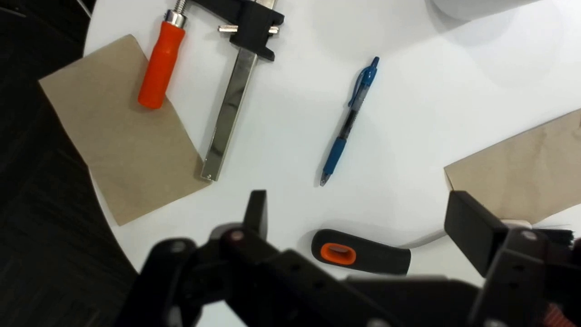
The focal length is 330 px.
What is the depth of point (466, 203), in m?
0.142
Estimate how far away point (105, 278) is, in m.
1.145
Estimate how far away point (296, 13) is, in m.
0.316
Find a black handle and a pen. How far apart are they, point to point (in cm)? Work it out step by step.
Black handle: pixel (376, 254), depth ~ 34.3 cm
Pen: pixel (349, 123), depth ~ 32.8 cm
Offset in the image plane ~ 13.6 cm
Depth offset = 34.3 - 32.8 = 1.5 cm
Total distance = sqrt(offset in the image plane**2 + depth offset**2) = sqrt(13.6**2 + 1.5**2) = 13.7 cm
